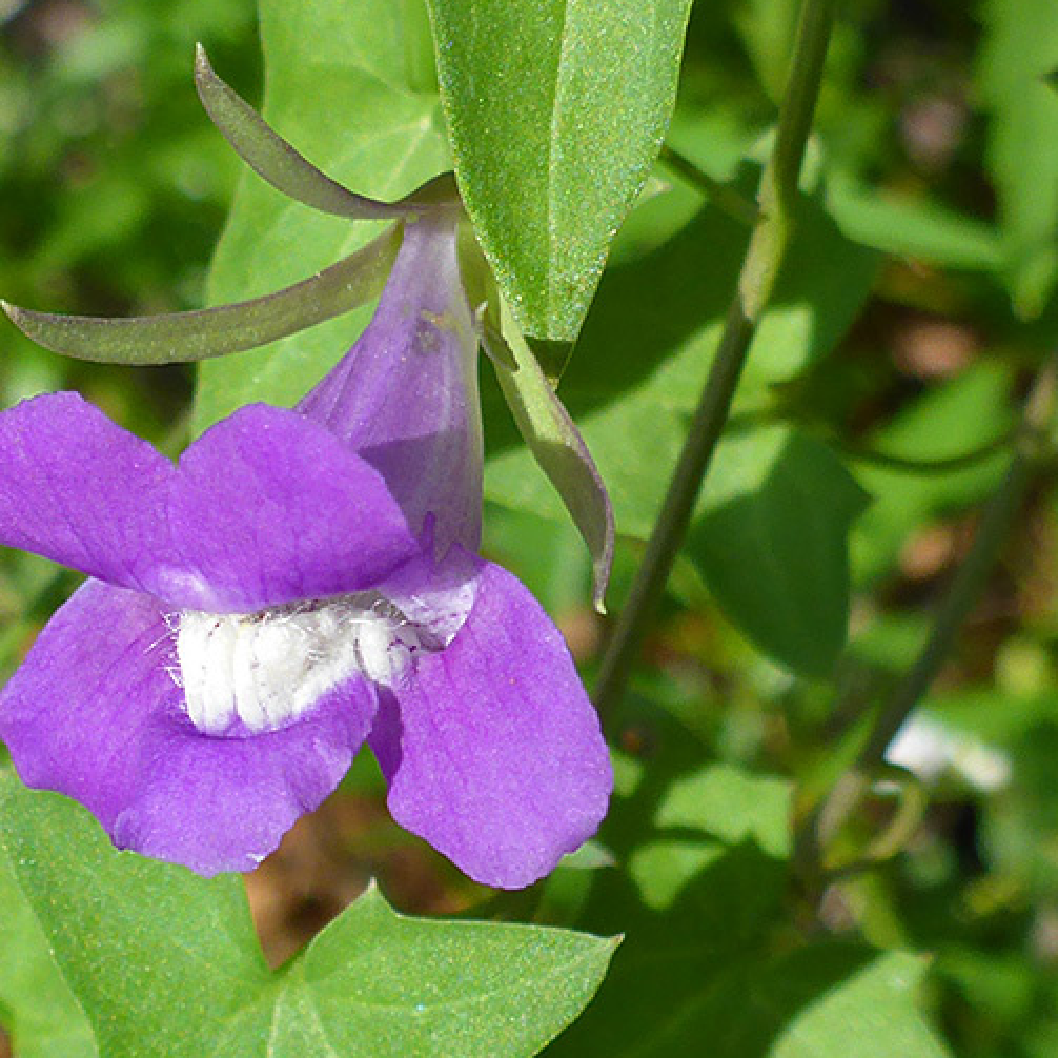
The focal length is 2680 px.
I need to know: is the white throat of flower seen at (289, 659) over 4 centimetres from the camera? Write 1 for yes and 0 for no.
1
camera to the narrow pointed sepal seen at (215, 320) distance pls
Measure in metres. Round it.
approx. 0.09 metres
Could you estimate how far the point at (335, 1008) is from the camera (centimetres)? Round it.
approx. 10 centimetres
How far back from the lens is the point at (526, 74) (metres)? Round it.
approx. 0.08 metres
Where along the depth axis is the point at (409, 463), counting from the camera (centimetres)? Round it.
approx. 9 centimetres
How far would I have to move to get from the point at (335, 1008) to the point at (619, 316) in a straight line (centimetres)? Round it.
approx. 3 centimetres
